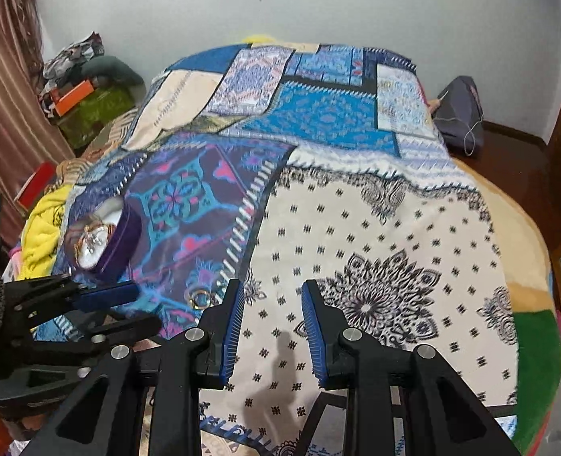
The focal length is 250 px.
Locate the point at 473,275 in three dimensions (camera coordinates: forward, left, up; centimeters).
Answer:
(13.4, -13.8, -3.3)

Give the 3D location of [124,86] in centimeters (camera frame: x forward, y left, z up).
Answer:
(128.3, 109.3, 101.1)

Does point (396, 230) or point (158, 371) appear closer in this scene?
point (158, 371)

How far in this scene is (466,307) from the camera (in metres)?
0.119

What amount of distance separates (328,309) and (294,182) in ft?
0.522

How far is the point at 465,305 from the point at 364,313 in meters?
0.071

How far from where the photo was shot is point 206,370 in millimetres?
63

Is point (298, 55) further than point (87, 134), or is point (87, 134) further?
point (87, 134)

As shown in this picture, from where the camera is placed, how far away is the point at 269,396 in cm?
13.8

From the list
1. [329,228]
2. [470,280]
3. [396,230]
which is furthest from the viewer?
[329,228]

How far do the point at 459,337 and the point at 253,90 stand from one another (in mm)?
595

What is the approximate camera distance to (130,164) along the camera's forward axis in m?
0.313

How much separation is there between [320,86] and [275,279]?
487 millimetres

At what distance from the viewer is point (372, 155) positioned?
28.9 centimetres

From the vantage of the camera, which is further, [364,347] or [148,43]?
[148,43]

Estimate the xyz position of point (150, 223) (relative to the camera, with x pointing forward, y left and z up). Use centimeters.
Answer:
(25.1, 14.5, 0.5)

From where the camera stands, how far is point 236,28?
1.029m

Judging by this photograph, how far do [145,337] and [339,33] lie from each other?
4.737 ft

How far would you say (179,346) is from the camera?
6.9cm

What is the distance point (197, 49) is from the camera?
115.3cm

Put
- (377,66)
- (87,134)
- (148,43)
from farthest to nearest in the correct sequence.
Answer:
(87,134)
(148,43)
(377,66)

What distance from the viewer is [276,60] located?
552mm

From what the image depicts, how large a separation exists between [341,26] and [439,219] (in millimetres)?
1308
